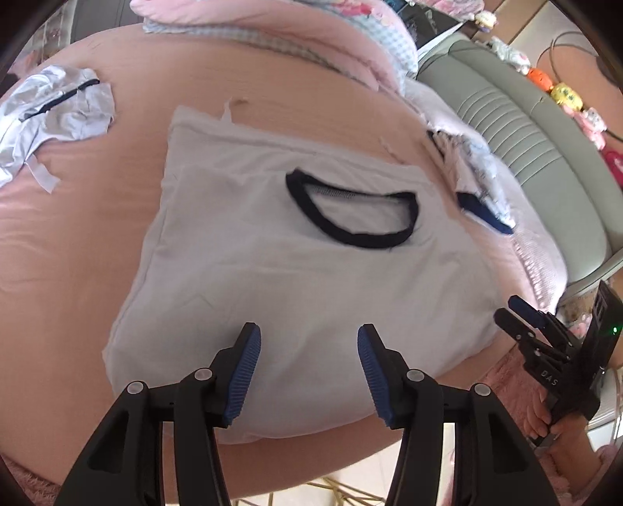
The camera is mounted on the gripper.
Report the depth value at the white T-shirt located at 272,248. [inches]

6.6 in

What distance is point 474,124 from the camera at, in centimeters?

79.8 cm

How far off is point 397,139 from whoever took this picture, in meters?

0.421 m

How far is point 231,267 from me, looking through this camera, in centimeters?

14.5 cm

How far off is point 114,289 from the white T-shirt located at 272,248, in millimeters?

115 mm

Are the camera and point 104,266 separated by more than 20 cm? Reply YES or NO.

NO

